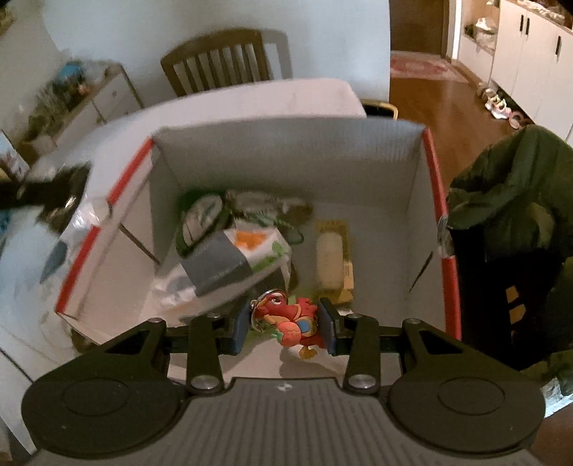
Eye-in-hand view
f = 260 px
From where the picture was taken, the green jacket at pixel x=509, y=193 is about 37.9 cm away.
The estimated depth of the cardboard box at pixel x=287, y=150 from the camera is 24.2 cm.
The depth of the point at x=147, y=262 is 26.6 cm.
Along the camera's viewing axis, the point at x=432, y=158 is 16.6 cm out.
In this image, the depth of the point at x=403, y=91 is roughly 160.7 cm.
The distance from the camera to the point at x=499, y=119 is 132.9 cm.
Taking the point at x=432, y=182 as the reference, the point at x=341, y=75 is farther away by 86.7 cm.
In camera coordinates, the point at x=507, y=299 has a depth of 44.8 cm.
